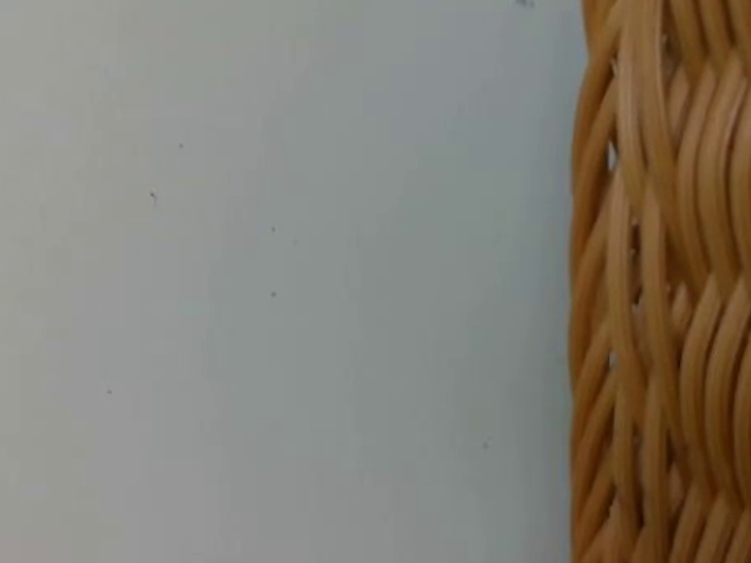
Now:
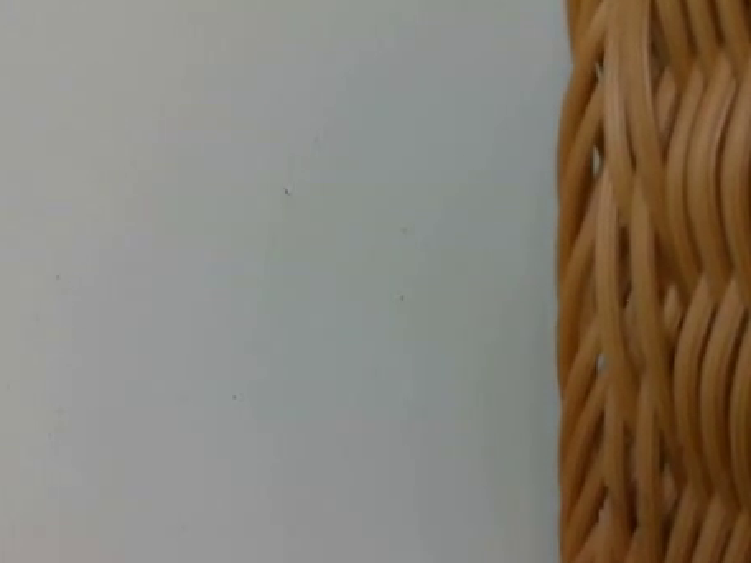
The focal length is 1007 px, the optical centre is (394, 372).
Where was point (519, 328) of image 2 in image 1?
[391, 320]
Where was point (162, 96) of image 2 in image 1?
[22, 110]
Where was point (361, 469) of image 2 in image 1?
[240, 460]
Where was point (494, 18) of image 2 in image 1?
[350, 29]
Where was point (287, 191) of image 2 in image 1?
[152, 197]
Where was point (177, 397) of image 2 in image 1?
[51, 397]
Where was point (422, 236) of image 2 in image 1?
[290, 236]
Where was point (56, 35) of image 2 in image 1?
out of view
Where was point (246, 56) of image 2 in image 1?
[104, 71]
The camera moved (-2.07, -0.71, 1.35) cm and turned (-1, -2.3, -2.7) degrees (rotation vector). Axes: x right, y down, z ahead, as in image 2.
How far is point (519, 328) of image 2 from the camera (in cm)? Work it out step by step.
Same point in image 1: (391, 320)
Lens distortion: small
With the camera's turn undone = (391, 320) rotated by (1, 2.3, 2.7) degrees = (434, 303)
Parallax in x = 434 - 519 = -85 px
Pixels from centre = 434 - 394 = 40 px
Depth = (focal length · move right - pixels from centre · move ahead) / parallax = (1007 · (-2.07) - 40 · 1.35) / (-85) = (-2084.49 - 54) / (-85) = -2138.49 / (-85) = 25.2 cm
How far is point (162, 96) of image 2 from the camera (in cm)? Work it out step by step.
Same point in image 1: (22, 110)
Lens distortion: small
With the camera's turn undone = (22, 110) rotated by (1, 2.3, 2.7) degrees = (79, 79)
Parallax in x = 79 - 162 = -83 px
Pixels from centre = 79 - 394 = -315 px
Depth = (focal length · move right - pixels from centre · move ahead) / parallax = (1007 · (-2.07) - (-315) · 1.35) / (-83) = (-2084.49 - (-425.25)) / (-83) = -1659.24 / (-83) = 20.0 cm
